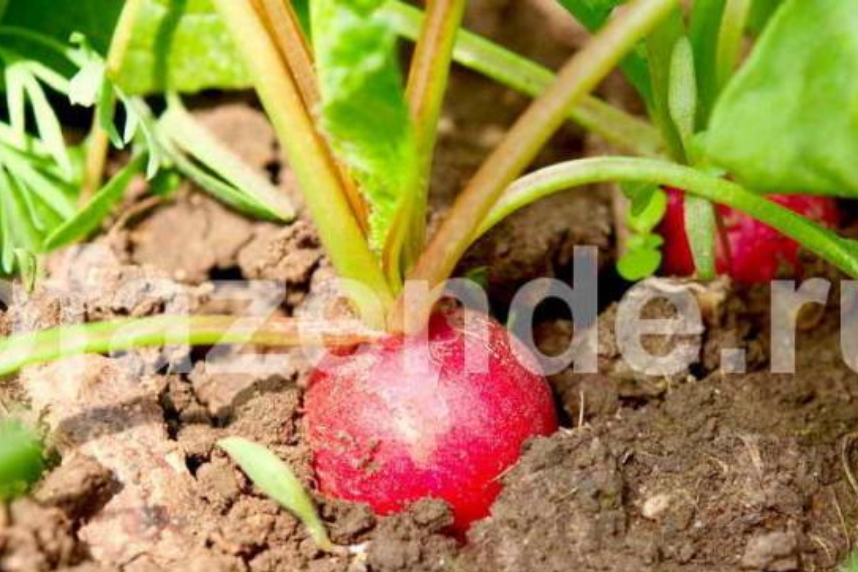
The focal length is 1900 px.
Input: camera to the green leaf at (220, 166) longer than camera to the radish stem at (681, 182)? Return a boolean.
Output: True
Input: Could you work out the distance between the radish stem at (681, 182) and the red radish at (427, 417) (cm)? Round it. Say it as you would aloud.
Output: Four centimetres.
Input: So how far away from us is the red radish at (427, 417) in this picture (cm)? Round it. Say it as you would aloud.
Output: Twenty-four centimetres.
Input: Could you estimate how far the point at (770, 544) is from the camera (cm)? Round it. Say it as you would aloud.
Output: Twenty-three centimetres.
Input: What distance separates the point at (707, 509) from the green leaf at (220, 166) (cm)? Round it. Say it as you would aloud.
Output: Nine centimetres.
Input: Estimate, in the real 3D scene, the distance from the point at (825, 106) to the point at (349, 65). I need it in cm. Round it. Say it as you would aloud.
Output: Five centimetres.
